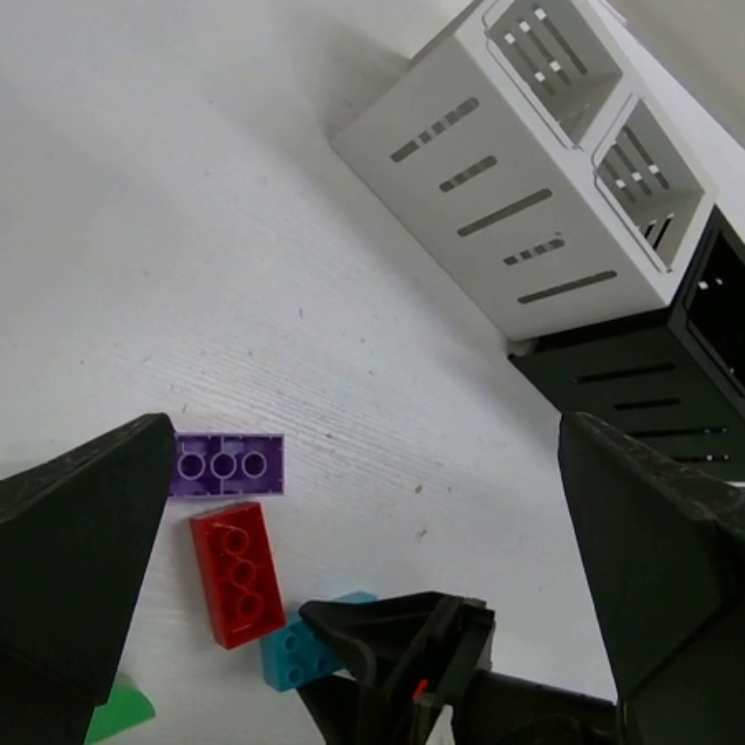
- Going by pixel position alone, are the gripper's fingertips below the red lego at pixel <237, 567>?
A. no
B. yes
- A
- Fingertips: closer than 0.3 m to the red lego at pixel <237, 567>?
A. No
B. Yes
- B
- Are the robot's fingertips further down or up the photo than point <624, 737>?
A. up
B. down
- A
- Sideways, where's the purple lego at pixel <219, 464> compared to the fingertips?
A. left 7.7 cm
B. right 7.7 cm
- A
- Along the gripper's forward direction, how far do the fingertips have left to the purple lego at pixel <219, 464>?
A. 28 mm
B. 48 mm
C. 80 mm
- C
